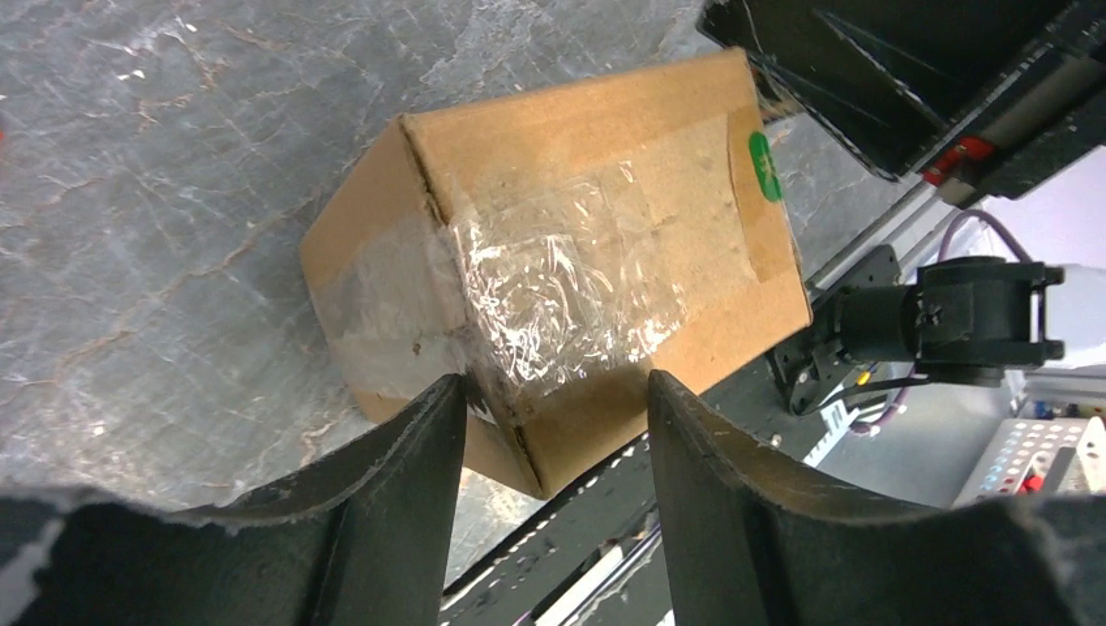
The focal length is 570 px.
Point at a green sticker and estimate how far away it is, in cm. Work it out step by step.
Position in the image: (763, 164)
Endpoints: (754, 132), (774, 201)
Apparent size = sqrt((774 - 754)^2 + (201 - 132)^2) = 72 px
Actual size ≈ 2.3 cm
Distance from the camera = focal length * actual size / apparent size = 570 * 2.3 / 72 = 18.2 cm
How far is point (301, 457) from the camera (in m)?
0.270
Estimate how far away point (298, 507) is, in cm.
6.6
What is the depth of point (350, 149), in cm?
28.6
